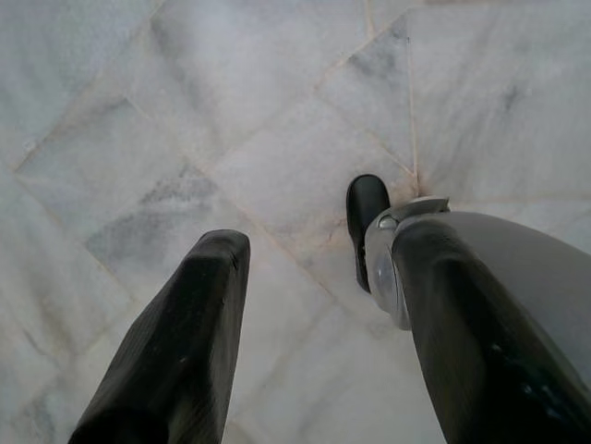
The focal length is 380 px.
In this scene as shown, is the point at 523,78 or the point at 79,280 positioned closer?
the point at 523,78

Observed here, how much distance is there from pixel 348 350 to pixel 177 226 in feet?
1.170

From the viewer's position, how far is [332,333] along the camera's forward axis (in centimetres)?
63.6

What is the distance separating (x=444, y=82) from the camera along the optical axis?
57.6 cm

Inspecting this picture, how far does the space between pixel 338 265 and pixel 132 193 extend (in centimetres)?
36.6

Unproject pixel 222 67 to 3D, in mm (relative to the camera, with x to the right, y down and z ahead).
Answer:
(-119, -243, 597)

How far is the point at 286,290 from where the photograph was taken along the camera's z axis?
632 mm

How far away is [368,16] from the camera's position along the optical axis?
57.3cm

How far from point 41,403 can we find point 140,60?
629 millimetres

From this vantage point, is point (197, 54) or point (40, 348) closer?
point (197, 54)

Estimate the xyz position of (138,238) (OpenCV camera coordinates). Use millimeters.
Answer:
(-271, 29, 642)

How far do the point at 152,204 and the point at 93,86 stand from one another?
8.39 inches

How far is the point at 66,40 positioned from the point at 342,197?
0.514 metres

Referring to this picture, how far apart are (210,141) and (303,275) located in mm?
267

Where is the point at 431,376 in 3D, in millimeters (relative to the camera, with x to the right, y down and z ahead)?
(29, 33, 80)

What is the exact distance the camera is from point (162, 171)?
62.7 cm

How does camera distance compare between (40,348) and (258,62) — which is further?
(40,348)

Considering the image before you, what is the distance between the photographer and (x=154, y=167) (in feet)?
2.058

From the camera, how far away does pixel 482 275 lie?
7.1 centimetres

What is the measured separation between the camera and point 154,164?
627 millimetres

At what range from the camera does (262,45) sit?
0.589m
